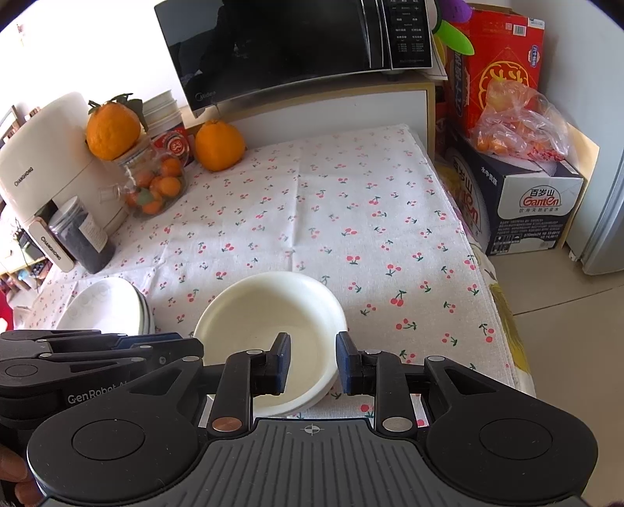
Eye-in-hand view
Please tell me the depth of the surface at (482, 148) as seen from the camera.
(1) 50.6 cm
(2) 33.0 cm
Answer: (1) 50.6 cm
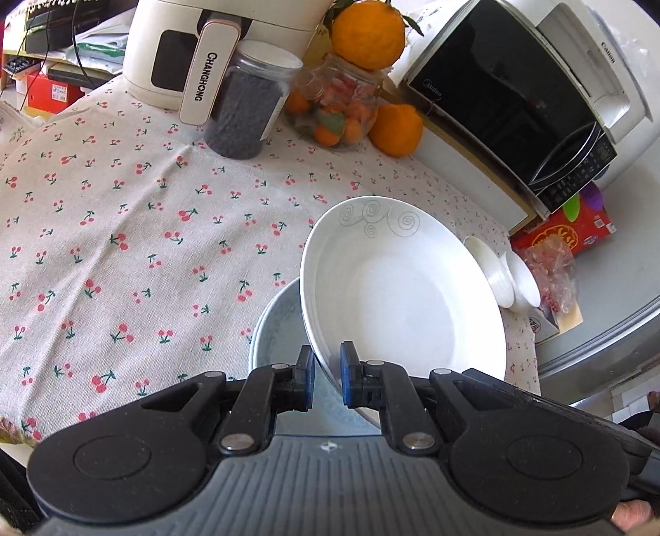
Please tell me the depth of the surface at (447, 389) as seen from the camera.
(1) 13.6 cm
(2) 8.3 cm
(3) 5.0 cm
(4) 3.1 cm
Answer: (2) 8.3 cm
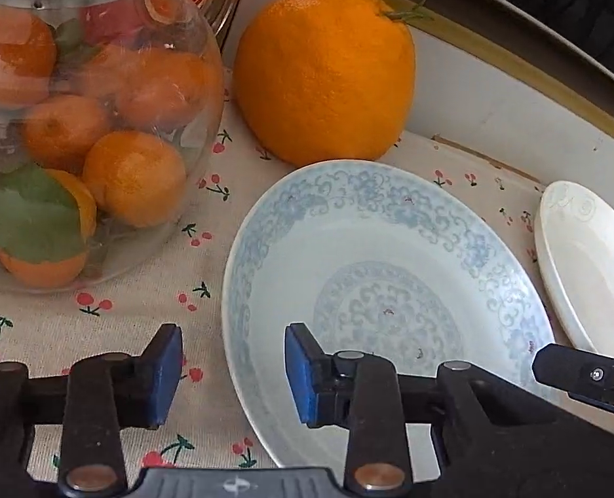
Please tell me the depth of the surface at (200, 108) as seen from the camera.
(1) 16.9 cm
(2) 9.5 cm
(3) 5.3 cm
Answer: (1) 16.9 cm
